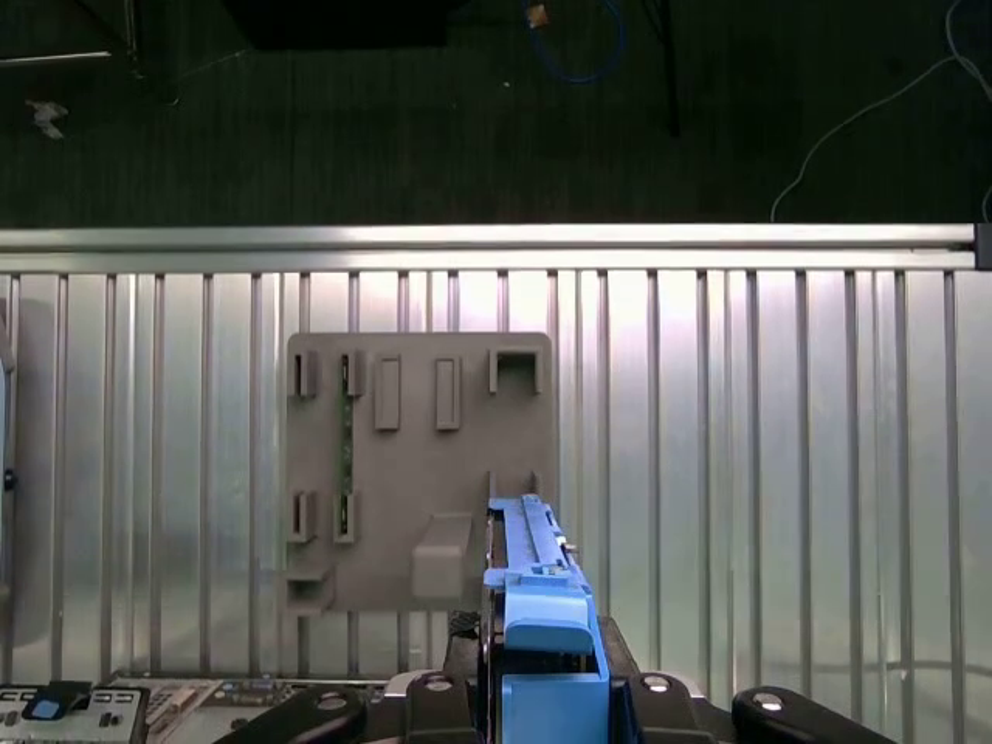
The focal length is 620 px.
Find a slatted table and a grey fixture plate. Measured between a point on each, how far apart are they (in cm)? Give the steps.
Slatted table: at (744, 467), depth ≈ 48.6 cm
Grey fixture plate: at (420, 450), depth ≈ 47.5 cm
Offset across the image ≈ 25.7 cm
Depth offset = 48.6 - 47.5 = 1.1 cm
Total distance = √(offset across the image² + depth offset²) = √(25.7² + 1.1²) = 25.7 cm
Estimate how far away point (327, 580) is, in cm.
46.0
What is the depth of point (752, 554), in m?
0.48
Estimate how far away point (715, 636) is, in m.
0.48
